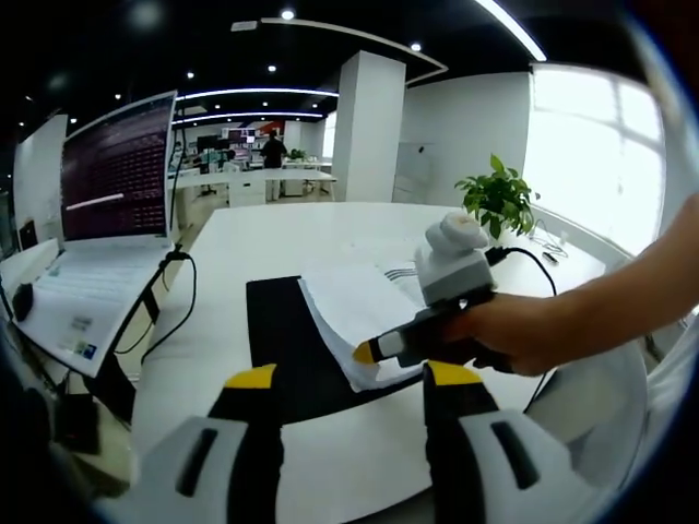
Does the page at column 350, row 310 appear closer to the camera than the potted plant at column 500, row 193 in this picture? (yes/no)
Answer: Yes
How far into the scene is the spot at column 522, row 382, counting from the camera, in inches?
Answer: Looks like 9.9 inches.
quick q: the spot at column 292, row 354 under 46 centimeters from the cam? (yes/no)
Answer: Yes
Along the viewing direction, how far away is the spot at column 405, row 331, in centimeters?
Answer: I'd say 19.7 centimeters.
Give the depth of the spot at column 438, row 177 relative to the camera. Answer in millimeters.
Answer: Its depth is about 3087 millimeters.
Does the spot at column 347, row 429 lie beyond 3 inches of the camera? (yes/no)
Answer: Yes
